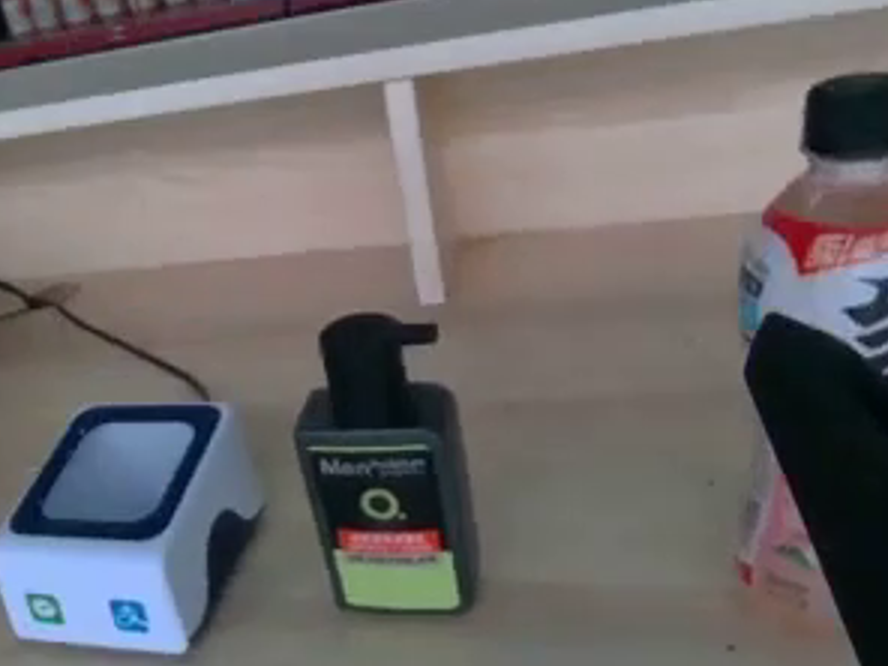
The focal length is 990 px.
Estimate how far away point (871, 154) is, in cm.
28.4
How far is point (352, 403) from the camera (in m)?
0.376
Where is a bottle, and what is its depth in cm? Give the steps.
Pixel: (376, 433)
Opposite edges: (306, 476), (463, 455)
Span in pixels = √((463 - 306)² + (476 - 455)²) = 158 px
Real span ≈ 6.3 cm
Distance from the camera = focal length × real span / span in pixels = 990 × 6.3 / 158 = 39.5 cm
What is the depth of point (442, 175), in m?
0.692
